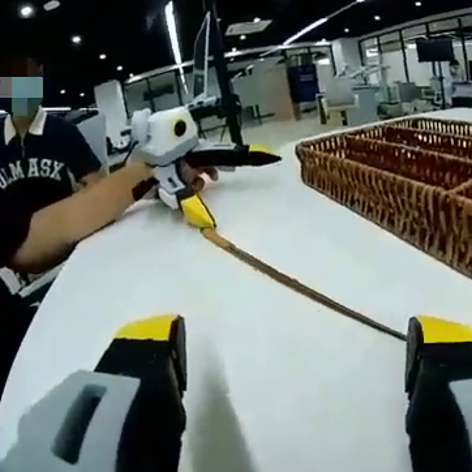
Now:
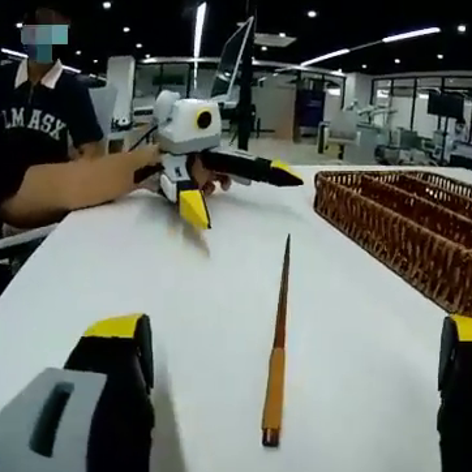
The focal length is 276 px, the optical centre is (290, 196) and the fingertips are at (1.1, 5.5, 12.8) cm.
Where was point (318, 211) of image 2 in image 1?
[306, 182]
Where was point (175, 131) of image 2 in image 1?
[156, 145]
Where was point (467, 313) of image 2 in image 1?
[462, 262]
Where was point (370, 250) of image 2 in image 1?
[358, 211]
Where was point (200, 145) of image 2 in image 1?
[182, 150]
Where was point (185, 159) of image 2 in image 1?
[174, 167]
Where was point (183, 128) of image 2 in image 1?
[162, 140]
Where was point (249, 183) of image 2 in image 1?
[233, 169]
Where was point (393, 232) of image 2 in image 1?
[372, 188]
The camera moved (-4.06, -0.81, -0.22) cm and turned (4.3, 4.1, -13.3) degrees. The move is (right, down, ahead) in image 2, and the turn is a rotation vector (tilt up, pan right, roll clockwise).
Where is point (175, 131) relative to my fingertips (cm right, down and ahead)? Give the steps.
In image 1: (156, 145)
Lens distortion: too large to triangulate
Depth ~ 30.0 cm
Right of the camera ~ -13.7 cm
Down from the camera ~ -7.8 cm
From the fingertips = (right, down, depth) - fingertips = (-13.7, -7.8, 30.0) - (1.1, 5.5, 12.8) = (-14.8, -13.3, 17.2) cm
Is that point where the fingertips would close? no
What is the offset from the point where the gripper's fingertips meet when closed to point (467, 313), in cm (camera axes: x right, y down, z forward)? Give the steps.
In image 1: (462, 262)
Lens distortion: too large to triangulate
Depth ~ 15.7 cm
Right of the camera ~ 12.9 cm
Down from the camera ~ 8.5 cm
From the fingertips = (right, down, depth) - fingertips = (12.9, 8.5, 15.7) - (1.1, 5.5, 12.8) = (11.8, 3.0, 2.9) cm
Is that point where the fingertips would close? no
